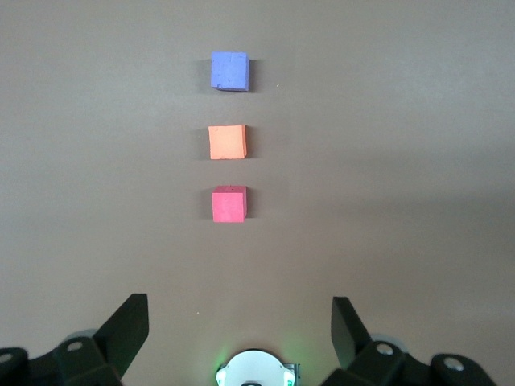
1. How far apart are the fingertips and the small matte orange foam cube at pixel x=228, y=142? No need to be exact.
435 millimetres
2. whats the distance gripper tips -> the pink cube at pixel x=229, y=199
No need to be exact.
437 millimetres
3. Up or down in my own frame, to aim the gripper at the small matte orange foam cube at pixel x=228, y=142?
up
